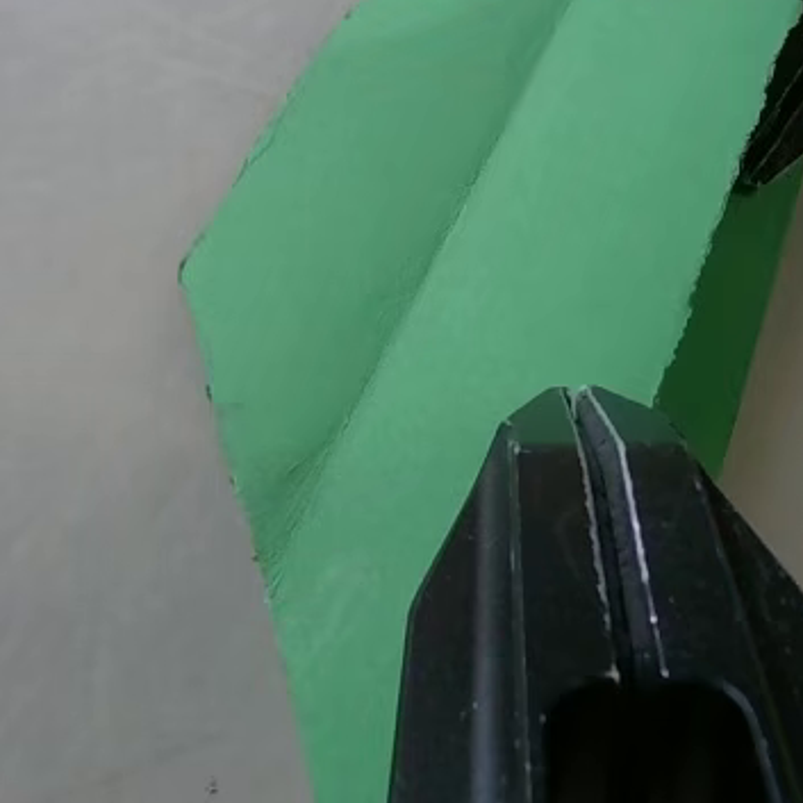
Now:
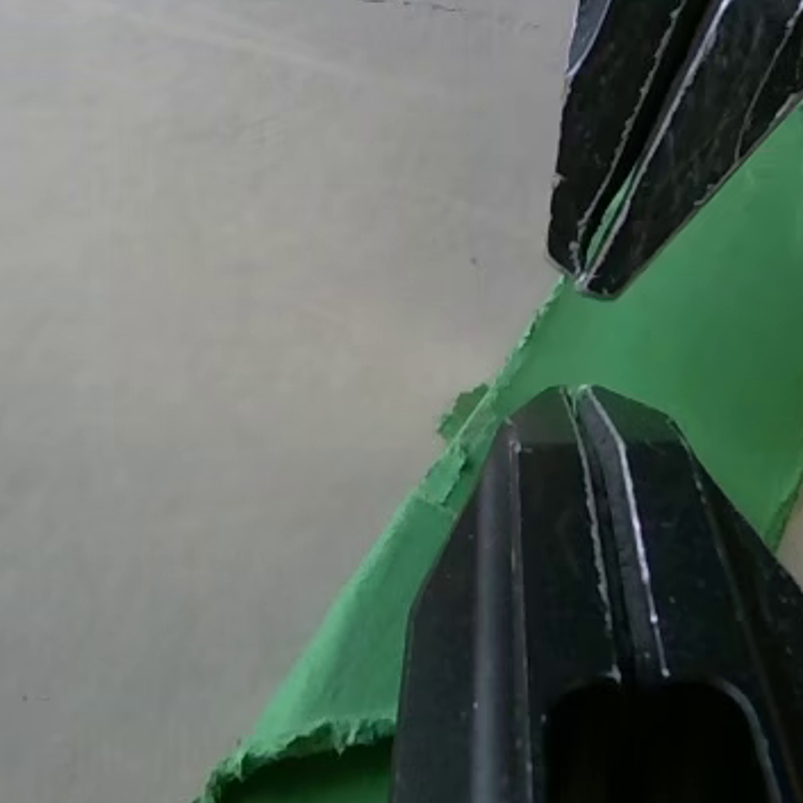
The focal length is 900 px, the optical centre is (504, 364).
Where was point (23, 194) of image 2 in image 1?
[138, 260]
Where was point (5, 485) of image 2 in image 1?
[161, 501]
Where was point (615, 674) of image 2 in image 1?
on the gripper
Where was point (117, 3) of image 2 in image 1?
[191, 86]
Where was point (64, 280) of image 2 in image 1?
[182, 332]
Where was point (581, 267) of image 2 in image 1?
moved
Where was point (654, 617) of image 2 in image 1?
on the gripper
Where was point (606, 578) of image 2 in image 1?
on the gripper
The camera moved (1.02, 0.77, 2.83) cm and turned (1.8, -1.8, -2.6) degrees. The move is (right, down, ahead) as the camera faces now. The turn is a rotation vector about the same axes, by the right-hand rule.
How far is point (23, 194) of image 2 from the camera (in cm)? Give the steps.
Match in image 1: (138, 260)
Lens distortion: small
Without the rotation = (138, 260) rotated by (-1.8, 1.8, 2.6) degrees = (176, 274)
Parallax in x = 176 - 23 = 153 px
Pixels from centre = 176 - 504 = -328 px
Depth = (focal length * move right - pixels from centre * move ahead) / parallax = (900 * 1.02 - (-328) * 2.83) / 153 = (918 - (-928.24)) / 153 = 1846.24 / 153 = 12.1 cm
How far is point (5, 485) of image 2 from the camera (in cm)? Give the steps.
Match in image 1: (161, 501)
Lens distortion: small
Without the rotation = (161, 501) rotated by (-1.8, 1.8, 2.6) degrees = (185, 513)
Parallax in x = 185 - 5 = 180 px
Pixels from centre = 185 - 504 = -319 px
Depth = (focal length * move right - pixels from centre * move ahead) / parallax = (900 * 1.02 - (-319) * 2.83) / 180 = (918 - (-902.77)) / 180 = 1820.77 / 180 = 10.1 cm
